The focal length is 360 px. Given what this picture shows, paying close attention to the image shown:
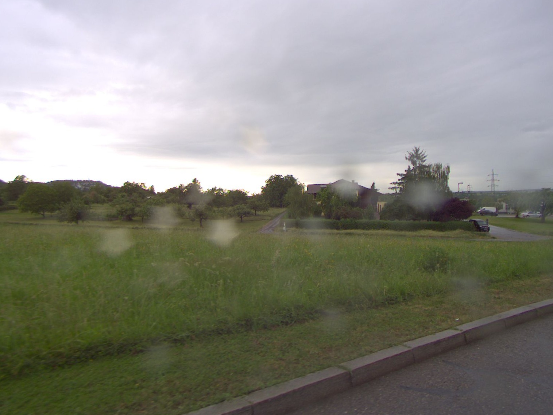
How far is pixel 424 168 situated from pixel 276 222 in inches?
1188

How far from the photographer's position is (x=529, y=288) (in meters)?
6.73

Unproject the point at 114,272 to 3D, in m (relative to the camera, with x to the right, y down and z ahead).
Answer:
(-2.21, 0.84, 4.78)

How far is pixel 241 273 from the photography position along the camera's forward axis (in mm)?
5758

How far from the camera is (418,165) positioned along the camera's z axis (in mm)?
64504

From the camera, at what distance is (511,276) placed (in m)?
7.72

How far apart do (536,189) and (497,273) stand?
86.9 m

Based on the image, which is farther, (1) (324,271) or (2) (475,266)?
(2) (475,266)

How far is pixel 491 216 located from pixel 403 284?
87231 millimetres

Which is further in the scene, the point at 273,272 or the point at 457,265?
the point at 457,265

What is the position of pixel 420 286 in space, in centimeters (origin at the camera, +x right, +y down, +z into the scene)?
(243, 129, 621)

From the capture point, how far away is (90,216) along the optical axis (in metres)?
77.5

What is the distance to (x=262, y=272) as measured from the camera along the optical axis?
6.29m

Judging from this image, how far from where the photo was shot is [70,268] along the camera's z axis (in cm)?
565

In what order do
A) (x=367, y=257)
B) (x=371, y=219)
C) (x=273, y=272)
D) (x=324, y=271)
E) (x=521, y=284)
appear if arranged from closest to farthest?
(x=273, y=272) → (x=324, y=271) → (x=521, y=284) → (x=367, y=257) → (x=371, y=219)

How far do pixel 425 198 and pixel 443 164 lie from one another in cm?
1200

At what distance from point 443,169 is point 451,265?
6987cm

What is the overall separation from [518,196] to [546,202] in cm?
503

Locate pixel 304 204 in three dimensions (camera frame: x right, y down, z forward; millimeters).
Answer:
(5239, -454, 69462)

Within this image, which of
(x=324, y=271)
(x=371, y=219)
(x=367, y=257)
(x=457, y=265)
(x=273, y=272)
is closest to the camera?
(x=273, y=272)

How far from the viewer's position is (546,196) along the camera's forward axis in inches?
3028

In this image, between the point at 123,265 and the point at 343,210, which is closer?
the point at 123,265

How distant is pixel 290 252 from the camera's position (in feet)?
29.0
